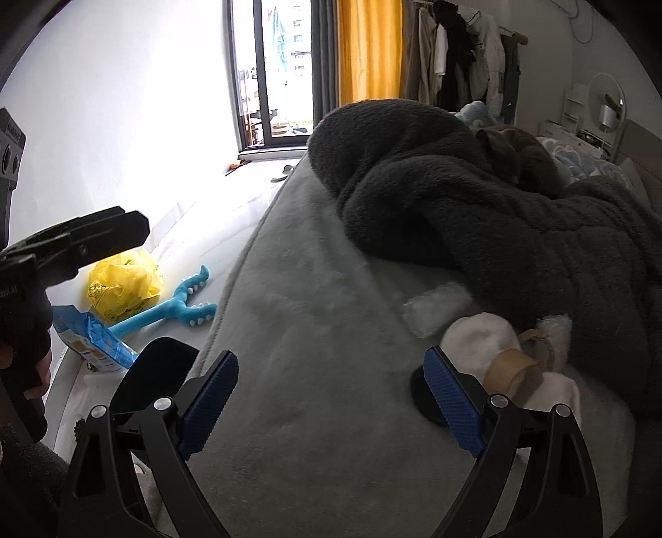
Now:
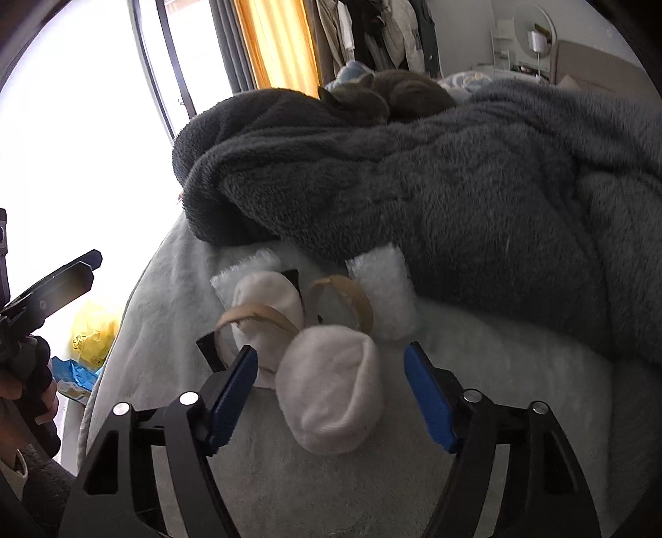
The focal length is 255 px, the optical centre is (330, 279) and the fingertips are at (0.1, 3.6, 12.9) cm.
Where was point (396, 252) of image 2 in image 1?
[571, 322]
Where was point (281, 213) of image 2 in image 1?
[494, 259]
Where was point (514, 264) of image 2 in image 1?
[616, 343]
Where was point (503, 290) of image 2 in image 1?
[605, 359]
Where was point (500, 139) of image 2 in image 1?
[616, 245]
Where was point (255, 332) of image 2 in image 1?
[523, 374]
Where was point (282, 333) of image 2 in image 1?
[532, 376]
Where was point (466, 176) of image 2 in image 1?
[601, 272]
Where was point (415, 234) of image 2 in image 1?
[573, 308]
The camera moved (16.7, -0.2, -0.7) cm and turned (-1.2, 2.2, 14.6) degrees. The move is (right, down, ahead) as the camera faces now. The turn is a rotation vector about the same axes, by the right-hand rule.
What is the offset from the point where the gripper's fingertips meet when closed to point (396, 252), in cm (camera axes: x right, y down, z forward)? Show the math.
Match in image 1: (571, 322)
Lens distortion: too large to triangulate
Depth by eye ≈ 16.1 cm
Right of the camera ≈ 4.3 cm
Down from the camera ≈ -1.8 cm
Offset = (right, down, depth) − fingertips = (4.3, -1.8, 16.1) − (0.1, 3.6, 12.9) = (4.2, -5.4, 3.2) cm
Would closing now pinch that exact spot? no
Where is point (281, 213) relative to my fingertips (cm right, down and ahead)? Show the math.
Match in image 1: (494, 259)
Lens distortion: too large to triangulate
Depth by eye ≈ 20.1 cm
Right of the camera ≈ -4.0 cm
Down from the camera ≈ -5.4 cm
Offset = (right, down, depth) − fingertips = (-4.0, -5.4, 20.1) − (0.1, 3.6, 12.9) = (-4.1, -9.0, 7.2) cm
Would closing now pinch that exact spot? no
